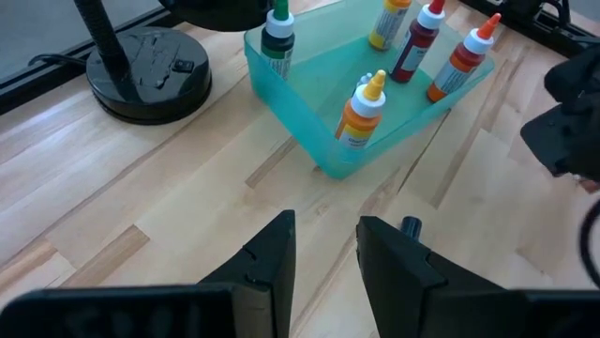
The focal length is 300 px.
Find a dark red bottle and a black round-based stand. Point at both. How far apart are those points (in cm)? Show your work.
Dark red bottle: at (424, 29), depth ≈ 35.0 cm
Black round-based stand: at (151, 87), depth ≈ 31.2 cm
Offset across the image ≈ 30.8 cm
Depth offset = 35.0 − 31.2 = 3.8 cm
Straight-line distance = √(offset across the image² + depth offset²) = √(30.8² + 3.8²) = 31.0 cm
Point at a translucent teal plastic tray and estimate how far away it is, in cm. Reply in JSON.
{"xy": [336, 57], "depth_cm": 42.0}
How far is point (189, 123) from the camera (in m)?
0.331
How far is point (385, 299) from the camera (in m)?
0.079
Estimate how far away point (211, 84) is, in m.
0.363
